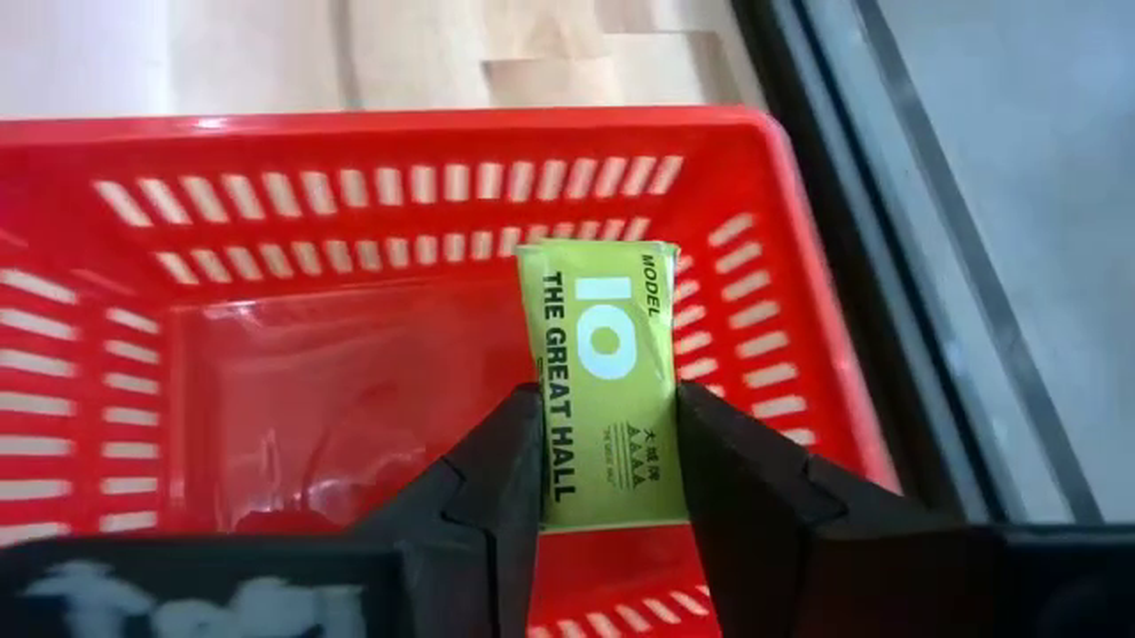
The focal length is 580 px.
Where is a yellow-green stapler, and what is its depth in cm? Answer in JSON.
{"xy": [603, 383], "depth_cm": 10.4}
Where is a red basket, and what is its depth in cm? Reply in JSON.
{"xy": [213, 383], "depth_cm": 13.9}
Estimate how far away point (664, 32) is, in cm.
20.4
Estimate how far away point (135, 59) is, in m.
0.160
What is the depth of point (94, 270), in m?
0.113
